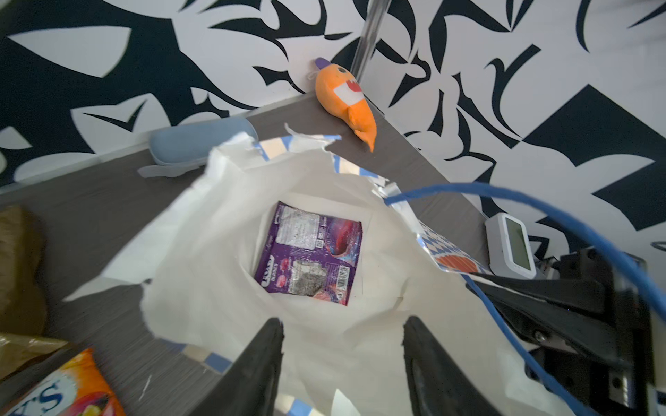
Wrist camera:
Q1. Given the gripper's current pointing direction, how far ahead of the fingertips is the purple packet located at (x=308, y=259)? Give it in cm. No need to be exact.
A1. The purple packet located at (x=308, y=259) is 22 cm ahead.

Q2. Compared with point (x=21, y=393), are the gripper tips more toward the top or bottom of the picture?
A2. The gripper tips are closer to the top edge than point (x=21, y=393).

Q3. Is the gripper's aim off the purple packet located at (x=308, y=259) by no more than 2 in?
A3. no

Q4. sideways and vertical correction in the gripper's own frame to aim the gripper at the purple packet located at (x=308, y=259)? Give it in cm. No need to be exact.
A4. The sideways and vertical offset from the gripper's axis to the purple packet located at (x=308, y=259) is 5 cm to the left and 15 cm down.

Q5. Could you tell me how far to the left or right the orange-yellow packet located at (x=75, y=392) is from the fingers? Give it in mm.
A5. Just about 278 mm to the left.

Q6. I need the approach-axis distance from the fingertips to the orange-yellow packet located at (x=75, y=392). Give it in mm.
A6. That'd be 71 mm.

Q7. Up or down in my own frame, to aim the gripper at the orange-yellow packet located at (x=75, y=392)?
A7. In the end effector's frame, pointing straight at the orange-yellow packet located at (x=75, y=392) requires the gripper to move down.

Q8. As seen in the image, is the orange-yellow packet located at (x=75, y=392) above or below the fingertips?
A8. The orange-yellow packet located at (x=75, y=392) appears below the fingertips in the image.

